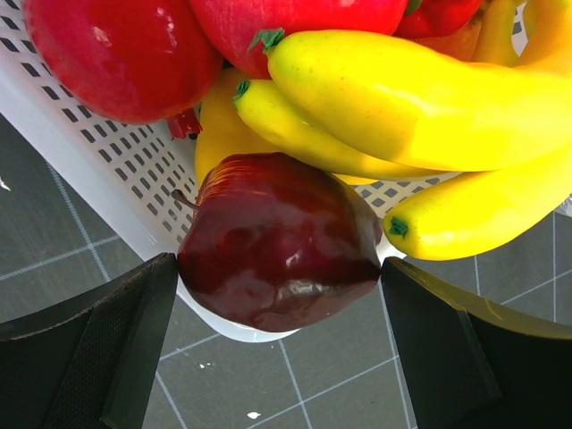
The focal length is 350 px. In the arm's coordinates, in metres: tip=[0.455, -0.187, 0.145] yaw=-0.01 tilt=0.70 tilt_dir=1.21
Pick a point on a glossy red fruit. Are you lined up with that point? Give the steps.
Glossy red fruit: pixel (277, 252)
Spot straight below the gripper: (278, 259)
Gap right in the image ~ -0.008 m
Gap up in the image ~ 0.014 m
Image right, in the arm's axes = (cos(yaw), sin(yaw)) = (cos(-0.01), sin(-0.01)) = (1.000, -0.010)
Image up, in the arm's axes = (-sin(yaw), cos(yaw)) = (0.010, 1.000)
Move = gap right * image right + gap up * image up = -0.008 * (1.000, -0.010) + 0.014 * (0.010, 1.000) = (-0.008, 0.014) m
Goal = tip + move = (0.455, -0.187) + (-0.008, 0.014) = (0.447, -0.173) m
Distance to move = sqrt((-0.008)**2 + 0.014**2) = 0.016 m
Lined up (within 0.02 m)? 0.016 < 0.02, so yes
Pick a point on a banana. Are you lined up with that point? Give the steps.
Banana: pixel (263, 107)
Spot straight below the gripper: (278, 259)
Gap right in the image ~ -0.010 m
Gap up in the image ~ 0.061 m
Image right, in the arm's axes = (cos(yaw), sin(yaw)) = (cos(-0.01), sin(-0.01)) = (1.000, -0.010)
Image up, in the arm's axes = (-sin(yaw), cos(yaw)) = (0.010, 1.000)
Move = gap right * image right + gap up * image up = -0.010 * (1.000, -0.010) + 0.061 * (0.010, 1.000) = (-0.009, 0.061) m
Goal = tip + move = (0.455, -0.187) + (-0.009, 0.061) = (0.446, -0.126) m
Distance to move = sqrt((-0.009)**2 + 0.061**2) = 0.062 m
Lined up (within 0.02 m)? 0.062 >= 0.02, so no
